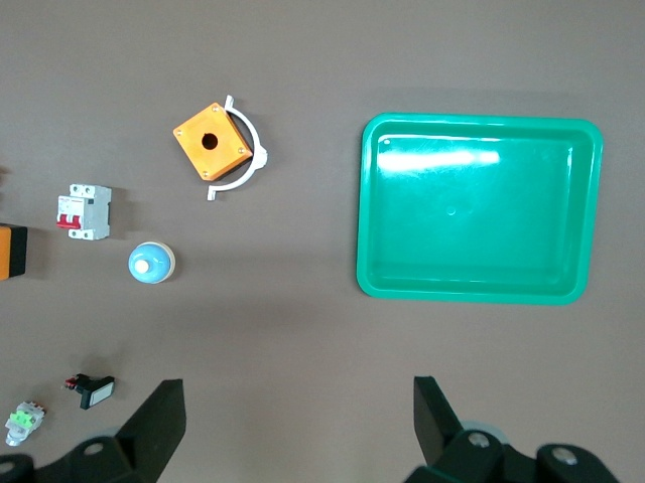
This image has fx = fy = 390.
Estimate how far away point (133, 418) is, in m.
0.119
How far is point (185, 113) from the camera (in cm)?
57.1
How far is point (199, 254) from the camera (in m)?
0.597
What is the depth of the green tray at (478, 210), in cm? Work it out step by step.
Physical size ≈ 32.9 cm
Edges: (360, 204), (594, 213)
Size in the image = √((594 − 360)² + (213 − 204)²) = 234 px
Distance = focal length × physical size ÷ size in the image = 390 × 32.9 ÷ 234 = 54.8 cm
